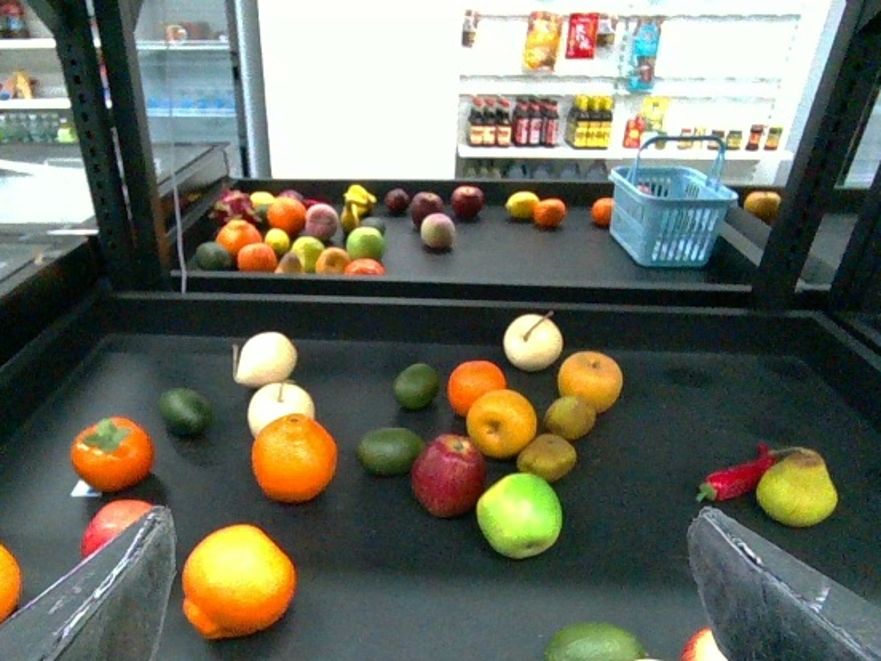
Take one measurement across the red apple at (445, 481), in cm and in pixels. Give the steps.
Physical span ~ 8.7 cm
Opposite edges: (422, 505), (478, 448)
Span in pixels = sqrt((478 - 422)**2 + (505 - 448)**2) = 80 px
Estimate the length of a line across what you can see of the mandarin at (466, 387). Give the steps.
Physical span ~ 8.1 cm
Opposite edges: (449, 400), (497, 365)
Span in pixels = sqrt((497 - 449)**2 + (400 - 365)**2) = 59 px
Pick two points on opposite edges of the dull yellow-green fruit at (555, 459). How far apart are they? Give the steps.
Physical span ~ 5.9 cm
Opposite edges: (526, 448), (574, 466)
Span in pixels = sqrt((574 - 526)**2 + (466 - 448)**2) = 51 px
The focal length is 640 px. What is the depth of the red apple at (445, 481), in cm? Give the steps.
Depth = focal length * physical span / span in pixels = 640 * 8.7 / 80 = 69.6 cm
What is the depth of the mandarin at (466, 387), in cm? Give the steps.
Depth = focal length * physical span / span in pixels = 640 * 8.1 / 59 = 87.9 cm
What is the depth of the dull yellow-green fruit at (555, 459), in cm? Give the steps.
Depth = focal length * physical span / span in pixels = 640 * 5.9 / 51 = 74.0 cm
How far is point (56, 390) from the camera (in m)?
0.934
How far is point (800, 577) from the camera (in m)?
0.080
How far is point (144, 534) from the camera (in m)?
0.090
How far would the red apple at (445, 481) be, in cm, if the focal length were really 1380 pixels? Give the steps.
Depth = focal length * physical span / span in pixels = 1380 * 8.7 / 80 = 150.1 cm
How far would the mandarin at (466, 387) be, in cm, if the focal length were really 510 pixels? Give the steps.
Depth = focal length * physical span / span in pixels = 510 * 8.1 / 59 = 70.0 cm
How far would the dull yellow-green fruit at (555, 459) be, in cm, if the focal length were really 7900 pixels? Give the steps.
Depth = focal length * physical span / span in pixels = 7900 * 5.9 / 51 = 913.9 cm
